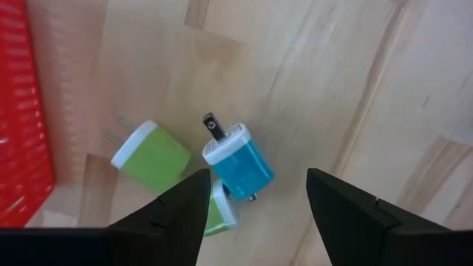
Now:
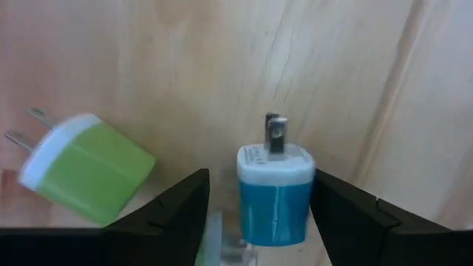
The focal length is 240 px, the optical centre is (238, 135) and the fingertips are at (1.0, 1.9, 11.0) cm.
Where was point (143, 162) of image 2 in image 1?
[183, 156]
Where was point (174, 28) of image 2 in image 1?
[208, 64]
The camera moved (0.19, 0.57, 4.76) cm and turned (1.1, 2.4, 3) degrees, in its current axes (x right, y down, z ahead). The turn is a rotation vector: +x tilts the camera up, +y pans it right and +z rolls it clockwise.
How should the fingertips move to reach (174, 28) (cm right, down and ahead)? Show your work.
Match in image 1: (208, 64)
Lens distortion: small
Corrected for the turn = (208, 64) rotated by (-1.1, -2.4, -3) degrees = (194, 70)
Parallax in y = 70 - 28 = 42 px
Pixels from centre = 70 - 135 = -65 px
Depth = (focal length * move down - pixels from centre * move ahead) / parallax = (240 * 0.57 - (-65) * 4.76) / 42 = (136.8 - (-309.4)) / 42 = 446.2 / 42 = 10.6 cm
Right of the camera = (x - centre x) * depth / focal length = (174 - 238) * 10.6 / 240 = -2.8 cm
Down from the camera = (y - centre y) * depth / focal length = (28 - 135) * 10.6 / 240 = -4.7 cm
From the fingertips = (right, down, depth) - fingertips = (-2.8, -4.7, 10.6) - (1.0, 1.9, 11.0) = (-3.8, -6.6, -0.4) cm
Would the fingertips close on that exact spot? no
